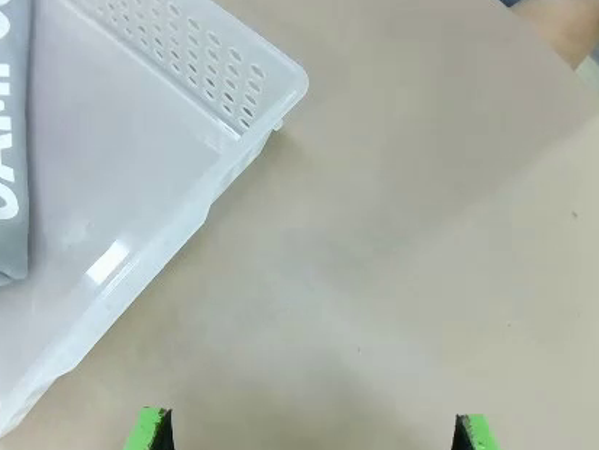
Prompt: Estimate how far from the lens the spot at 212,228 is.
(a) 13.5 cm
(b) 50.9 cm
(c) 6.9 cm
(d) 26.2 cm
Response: d

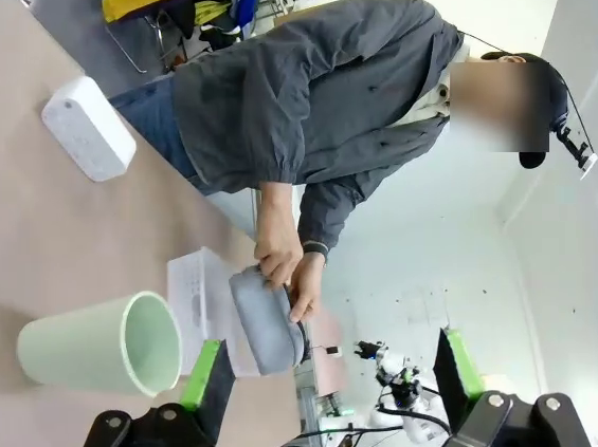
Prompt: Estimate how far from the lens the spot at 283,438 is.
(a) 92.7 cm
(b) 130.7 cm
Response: a

